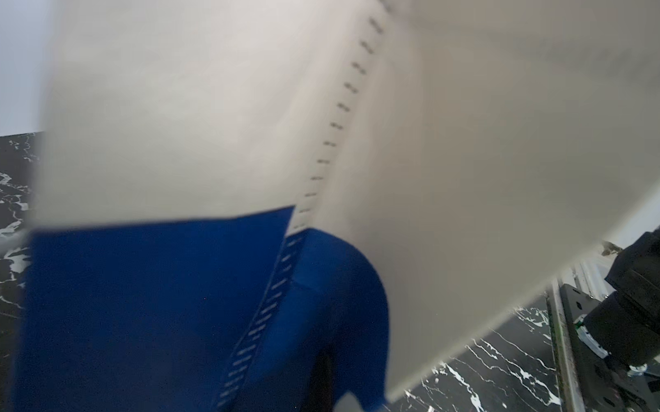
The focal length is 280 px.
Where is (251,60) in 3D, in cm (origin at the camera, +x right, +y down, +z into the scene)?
(-1.3, -2.3, 4.6)

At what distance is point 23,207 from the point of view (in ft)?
0.95

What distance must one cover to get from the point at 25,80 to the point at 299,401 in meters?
0.55

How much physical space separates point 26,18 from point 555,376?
75.6 cm

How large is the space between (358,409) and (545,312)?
1.420 ft

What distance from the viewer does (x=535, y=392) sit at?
0.27m

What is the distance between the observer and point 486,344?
0.30 metres

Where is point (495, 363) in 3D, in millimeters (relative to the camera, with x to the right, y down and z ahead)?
(175, 156, 287)

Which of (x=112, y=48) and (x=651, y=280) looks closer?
(x=112, y=48)

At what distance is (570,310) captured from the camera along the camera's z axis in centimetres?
37.3

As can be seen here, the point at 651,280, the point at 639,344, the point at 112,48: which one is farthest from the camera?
the point at 639,344

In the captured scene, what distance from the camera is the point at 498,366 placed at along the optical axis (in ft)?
0.94

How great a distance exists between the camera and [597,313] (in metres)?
0.33

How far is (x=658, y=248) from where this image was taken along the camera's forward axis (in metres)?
0.27

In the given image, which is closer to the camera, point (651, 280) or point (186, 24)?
point (186, 24)

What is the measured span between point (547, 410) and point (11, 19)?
737 millimetres

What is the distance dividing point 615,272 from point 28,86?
770mm

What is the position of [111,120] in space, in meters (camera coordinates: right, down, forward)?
(-0.034, -0.013, 0.044)

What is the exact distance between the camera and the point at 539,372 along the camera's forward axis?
293mm

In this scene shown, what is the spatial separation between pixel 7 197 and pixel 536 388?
1.905 ft

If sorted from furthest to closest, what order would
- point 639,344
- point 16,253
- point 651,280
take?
point 639,344 > point 651,280 > point 16,253

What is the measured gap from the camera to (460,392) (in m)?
0.25
